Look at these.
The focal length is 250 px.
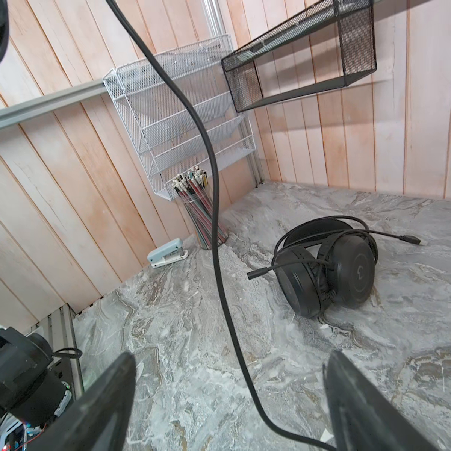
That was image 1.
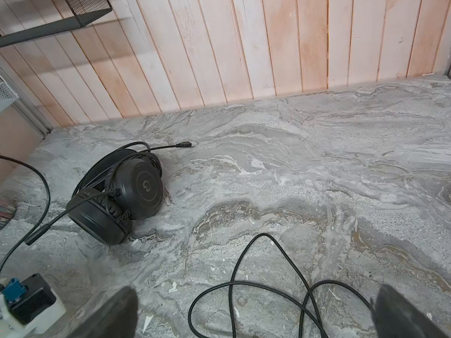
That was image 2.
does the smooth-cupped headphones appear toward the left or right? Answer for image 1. right
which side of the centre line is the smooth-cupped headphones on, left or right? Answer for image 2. left
